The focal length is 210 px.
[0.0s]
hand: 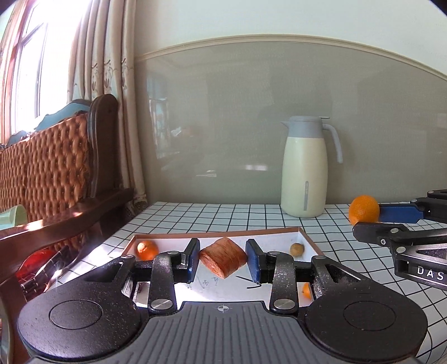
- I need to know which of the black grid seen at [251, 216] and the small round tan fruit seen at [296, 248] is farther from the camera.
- The black grid.
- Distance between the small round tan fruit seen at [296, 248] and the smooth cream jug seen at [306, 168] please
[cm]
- Approx. 23.3 centimeters.
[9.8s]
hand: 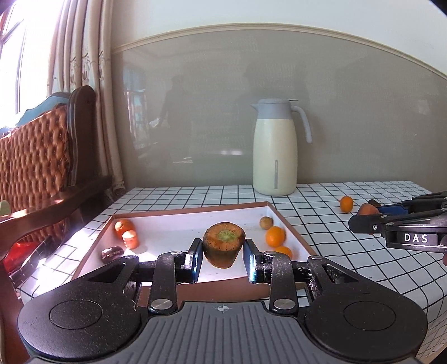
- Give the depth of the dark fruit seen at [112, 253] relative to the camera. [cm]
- Approx. 29.1 centimeters.
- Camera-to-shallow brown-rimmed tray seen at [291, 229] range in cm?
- Approx. 33.2 centimeters.
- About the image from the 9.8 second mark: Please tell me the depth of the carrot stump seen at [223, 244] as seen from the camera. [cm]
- Approx. 14.1 centimeters.
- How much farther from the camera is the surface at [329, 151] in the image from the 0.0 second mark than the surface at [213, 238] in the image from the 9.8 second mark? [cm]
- 46.4 centimeters.
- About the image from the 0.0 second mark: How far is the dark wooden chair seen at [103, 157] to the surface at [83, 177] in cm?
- Approx. 9.4 centimeters.
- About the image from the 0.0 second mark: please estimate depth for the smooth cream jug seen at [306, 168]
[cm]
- Approx. 50.8 centimeters.
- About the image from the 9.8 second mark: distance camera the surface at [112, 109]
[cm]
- Approx. 64.5 centimeters.
